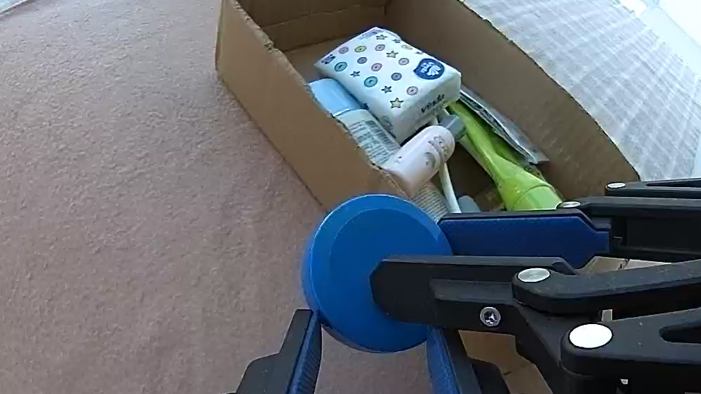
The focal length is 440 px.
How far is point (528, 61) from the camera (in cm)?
28.6
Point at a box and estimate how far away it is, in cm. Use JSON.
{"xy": [279, 25], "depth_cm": 27.3}
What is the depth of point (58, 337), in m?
0.154
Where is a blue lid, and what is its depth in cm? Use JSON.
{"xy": [345, 104], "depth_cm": 23.8}
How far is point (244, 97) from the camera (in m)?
0.251
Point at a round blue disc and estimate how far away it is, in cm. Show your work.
Position in the image: (369, 228)
Edges: (349, 345), (395, 196)
Size in pixels = sqrt((395 - 349)^2 + (345 - 196)^2) = 156 px
True size: about 4.8 cm
Distance = focal length * true size / size in pixels = 440 * 4.8 / 156 = 13.5 cm
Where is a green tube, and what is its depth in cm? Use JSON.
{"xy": [522, 187], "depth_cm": 21.5}
